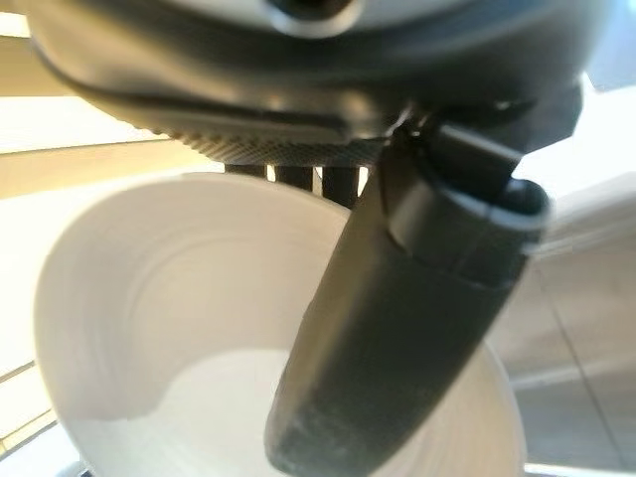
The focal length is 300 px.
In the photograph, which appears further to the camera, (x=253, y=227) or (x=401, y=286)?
(x=253, y=227)

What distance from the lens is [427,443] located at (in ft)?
0.363

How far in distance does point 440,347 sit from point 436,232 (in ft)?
0.082

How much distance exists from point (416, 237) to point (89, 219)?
107 millimetres

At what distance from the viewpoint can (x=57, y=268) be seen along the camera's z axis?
110 millimetres

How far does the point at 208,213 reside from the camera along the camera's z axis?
0.323 feet

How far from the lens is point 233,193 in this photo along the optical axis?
0.089 meters

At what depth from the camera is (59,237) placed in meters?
0.103

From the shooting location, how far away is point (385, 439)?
0.238ft

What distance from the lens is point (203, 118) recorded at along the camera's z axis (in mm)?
59

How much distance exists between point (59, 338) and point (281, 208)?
4.49 inches

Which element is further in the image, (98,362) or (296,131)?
(98,362)

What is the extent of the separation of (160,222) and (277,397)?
0.069 m

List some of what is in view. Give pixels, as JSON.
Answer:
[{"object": "plate", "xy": [179, 327]}]

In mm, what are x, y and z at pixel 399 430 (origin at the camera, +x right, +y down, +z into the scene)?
(16, 42, 71)

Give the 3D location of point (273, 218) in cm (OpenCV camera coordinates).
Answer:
(-1.8, -1.0, 9.2)

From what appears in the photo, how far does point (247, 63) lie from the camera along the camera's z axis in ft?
0.157

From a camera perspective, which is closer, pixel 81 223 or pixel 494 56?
pixel 494 56
